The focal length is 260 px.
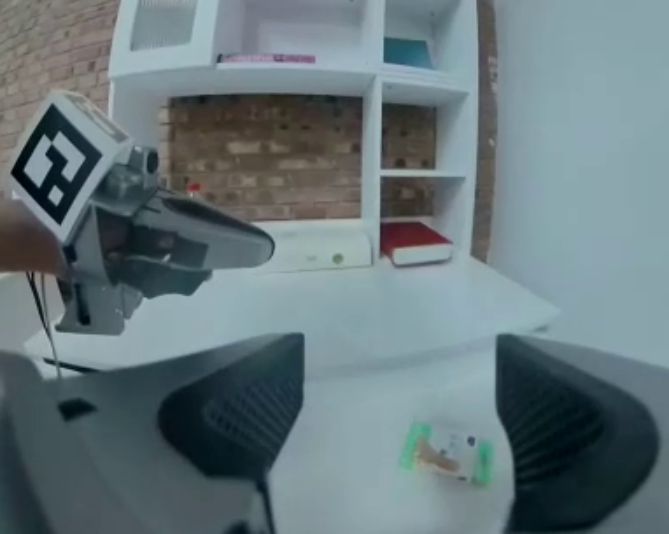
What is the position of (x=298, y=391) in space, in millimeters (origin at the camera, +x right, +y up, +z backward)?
(-15, -49, -105)

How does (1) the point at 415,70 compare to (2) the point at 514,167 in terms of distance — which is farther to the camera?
(2) the point at 514,167

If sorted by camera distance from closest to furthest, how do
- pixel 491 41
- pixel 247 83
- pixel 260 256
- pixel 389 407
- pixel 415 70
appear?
pixel 260 256 → pixel 389 407 → pixel 415 70 → pixel 247 83 → pixel 491 41

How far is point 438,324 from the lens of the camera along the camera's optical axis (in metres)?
0.452

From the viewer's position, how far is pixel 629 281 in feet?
1.425

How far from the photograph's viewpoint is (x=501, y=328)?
415mm

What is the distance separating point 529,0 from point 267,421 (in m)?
1.254

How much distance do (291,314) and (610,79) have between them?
975 mm

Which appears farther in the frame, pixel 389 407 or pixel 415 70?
pixel 415 70

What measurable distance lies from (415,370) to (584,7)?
107.1cm

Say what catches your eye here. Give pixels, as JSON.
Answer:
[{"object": "packet", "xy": [450, 452]}, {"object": "drawer floor", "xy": [345, 512]}]

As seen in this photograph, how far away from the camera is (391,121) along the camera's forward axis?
86.5cm

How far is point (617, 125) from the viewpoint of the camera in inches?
14.53

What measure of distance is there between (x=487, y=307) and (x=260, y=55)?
0.785 metres

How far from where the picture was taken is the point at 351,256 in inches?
27.38

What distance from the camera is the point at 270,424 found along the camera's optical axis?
8.7 cm

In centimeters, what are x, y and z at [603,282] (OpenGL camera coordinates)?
(72.6, -8.8, -51.6)

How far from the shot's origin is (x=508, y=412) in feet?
0.242
